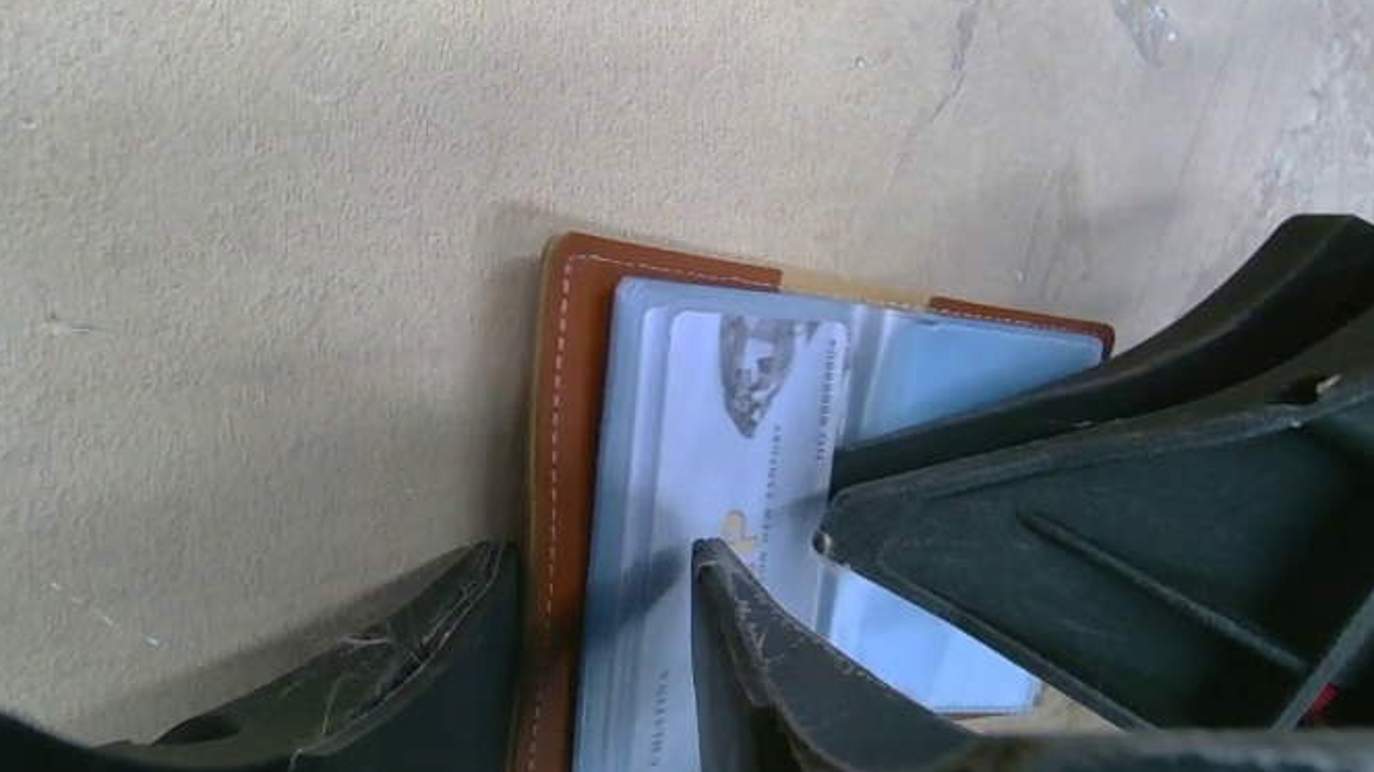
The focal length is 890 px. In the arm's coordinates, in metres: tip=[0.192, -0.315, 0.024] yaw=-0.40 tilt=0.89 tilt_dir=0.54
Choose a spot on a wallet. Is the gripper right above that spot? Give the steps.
Wallet: at (588, 261)
Going straight down, the gripper lands at: (598, 558)
Error right in the picture ~ 0.000 m
Error up in the picture ~ 0.049 m
Picture right, in the arm's axes = (cos(yaw), sin(yaw)) = (cos(-0.40), sin(-0.40)) = (0.921, -0.389)
Picture up, in the arm's axes = (-sin(yaw), cos(yaw)) = (0.389, 0.921)
Move = error right * picture right + error up * picture up = 0.000 * (0.921, -0.389) + 0.049 * (0.389, 0.921) = (0.019, 0.045) m
New position = tip + move = (0.192, -0.315) + (0.019, 0.045) = (0.211, -0.270) m
Length of the move = sqrt(0.019**2 + 0.045**2) = 0.049 m
Lined up (within 0.02 m)? 0.049 >= 0.02, so no
